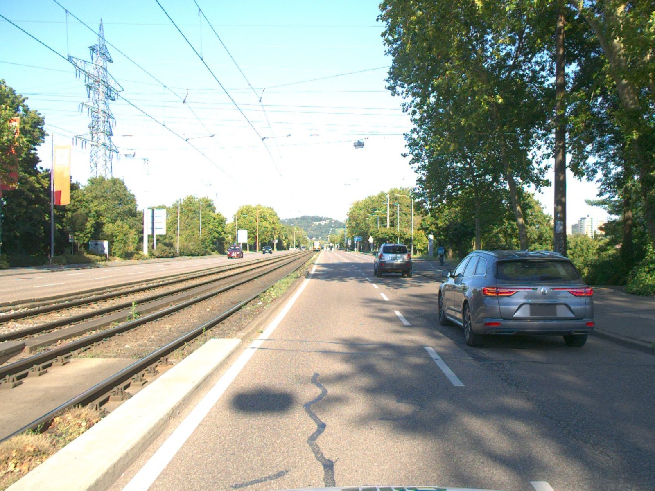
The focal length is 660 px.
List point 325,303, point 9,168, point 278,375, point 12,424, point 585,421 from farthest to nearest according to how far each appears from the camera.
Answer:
point 9,168, point 325,303, point 278,375, point 12,424, point 585,421

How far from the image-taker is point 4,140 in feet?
112

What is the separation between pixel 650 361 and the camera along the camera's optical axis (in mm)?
8839

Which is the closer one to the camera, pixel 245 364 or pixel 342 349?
pixel 245 364

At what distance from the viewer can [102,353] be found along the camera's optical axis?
1052 centimetres

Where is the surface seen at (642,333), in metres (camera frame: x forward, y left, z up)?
(11.12, -5.41, -1.44)

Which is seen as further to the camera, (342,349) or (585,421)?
(342,349)

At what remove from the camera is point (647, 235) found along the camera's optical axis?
1907cm

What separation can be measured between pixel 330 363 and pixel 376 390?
1.67m

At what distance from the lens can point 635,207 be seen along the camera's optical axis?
22396 millimetres

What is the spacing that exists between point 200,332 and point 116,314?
17.6 feet

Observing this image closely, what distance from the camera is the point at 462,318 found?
437 inches

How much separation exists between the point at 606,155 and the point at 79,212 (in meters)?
49.6

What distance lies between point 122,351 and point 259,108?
55.7 feet

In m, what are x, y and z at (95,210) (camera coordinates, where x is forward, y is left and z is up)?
(73.21, 25.15, 3.64)

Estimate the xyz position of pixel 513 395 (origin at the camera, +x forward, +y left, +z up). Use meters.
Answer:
(6.88, -1.96, -1.51)

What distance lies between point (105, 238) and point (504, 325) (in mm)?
63654

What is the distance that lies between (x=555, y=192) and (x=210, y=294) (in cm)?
1379

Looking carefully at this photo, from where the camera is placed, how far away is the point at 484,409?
20.7ft

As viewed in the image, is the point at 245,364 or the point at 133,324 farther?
the point at 133,324

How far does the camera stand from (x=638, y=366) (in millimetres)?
8512

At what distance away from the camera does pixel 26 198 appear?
54067 mm

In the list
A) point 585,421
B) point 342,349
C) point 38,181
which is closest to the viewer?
point 585,421
